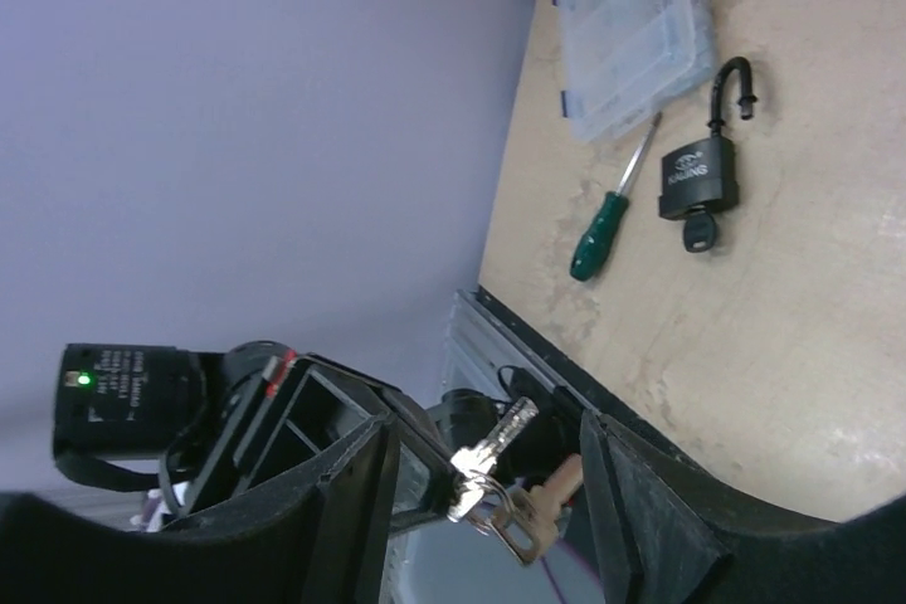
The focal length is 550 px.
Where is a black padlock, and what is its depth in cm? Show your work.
Location: (701, 189)
Opposite edges: (688, 250), (720, 69)
Size in the image = sqrt((720 - 688)^2 + (250 - 69)^2) = 184 px
Real size: about 13.1 cm
Depth = focal length * real size / size in the image = 550 * 13.1 / 184 = 39.2 cm
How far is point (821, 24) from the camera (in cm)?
33.5
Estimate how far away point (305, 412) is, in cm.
21.0
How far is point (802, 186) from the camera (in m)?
0.344
